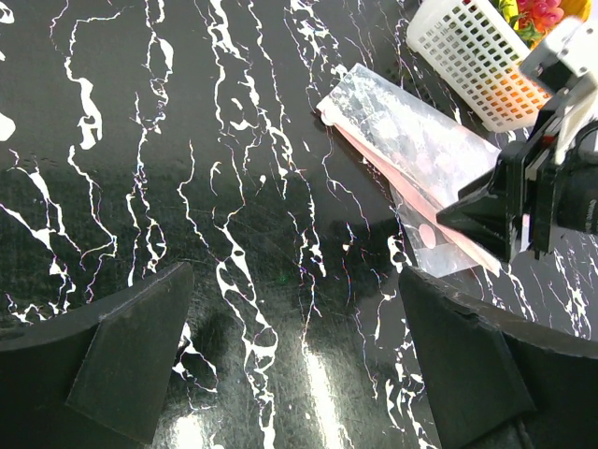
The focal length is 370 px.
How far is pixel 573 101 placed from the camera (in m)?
0.218

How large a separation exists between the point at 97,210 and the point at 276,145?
0.147 meters

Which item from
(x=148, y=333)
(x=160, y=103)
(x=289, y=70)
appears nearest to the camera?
(x=148, y=333)

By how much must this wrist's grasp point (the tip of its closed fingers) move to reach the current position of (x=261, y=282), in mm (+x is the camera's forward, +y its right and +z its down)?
(112, -26, 20)

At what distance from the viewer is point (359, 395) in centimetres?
27.3

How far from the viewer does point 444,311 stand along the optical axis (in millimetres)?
104

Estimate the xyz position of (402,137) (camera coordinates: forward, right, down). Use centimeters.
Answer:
(40.1, 11.2, -10.0)

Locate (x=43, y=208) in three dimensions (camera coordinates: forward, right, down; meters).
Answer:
(0.206, -0.147, -0.011)

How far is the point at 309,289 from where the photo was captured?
28.0cm

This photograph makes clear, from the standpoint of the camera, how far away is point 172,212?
24.3cm

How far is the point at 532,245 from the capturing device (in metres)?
0.282

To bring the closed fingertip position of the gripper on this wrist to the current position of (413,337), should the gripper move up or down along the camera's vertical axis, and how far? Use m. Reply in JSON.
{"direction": "down", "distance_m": 0.018}

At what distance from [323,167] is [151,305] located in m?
0.242

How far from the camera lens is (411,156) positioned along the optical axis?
15.68 inches

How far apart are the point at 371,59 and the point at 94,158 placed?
0.322 meters

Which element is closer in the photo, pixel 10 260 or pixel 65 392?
pixel 65 392

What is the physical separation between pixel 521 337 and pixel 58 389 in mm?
92

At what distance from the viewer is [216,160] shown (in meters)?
0.273

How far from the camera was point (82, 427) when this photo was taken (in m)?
0.076

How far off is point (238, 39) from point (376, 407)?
0.328 m

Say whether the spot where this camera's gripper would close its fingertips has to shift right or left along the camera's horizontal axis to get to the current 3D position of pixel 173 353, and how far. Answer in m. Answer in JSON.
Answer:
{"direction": "left", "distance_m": 0.043}

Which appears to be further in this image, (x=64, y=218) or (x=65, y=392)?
(x=64, y=218)

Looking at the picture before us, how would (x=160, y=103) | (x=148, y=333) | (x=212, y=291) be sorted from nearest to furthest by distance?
(x=148, y=333) < (x=212, y=291) < (x=160, y=103)

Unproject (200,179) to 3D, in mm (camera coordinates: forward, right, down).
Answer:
(262, -72, -35)

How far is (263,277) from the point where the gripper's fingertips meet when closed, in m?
0.118

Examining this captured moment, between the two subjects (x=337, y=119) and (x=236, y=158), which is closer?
(x=236, y=158)

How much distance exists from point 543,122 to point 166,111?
0.913 ft
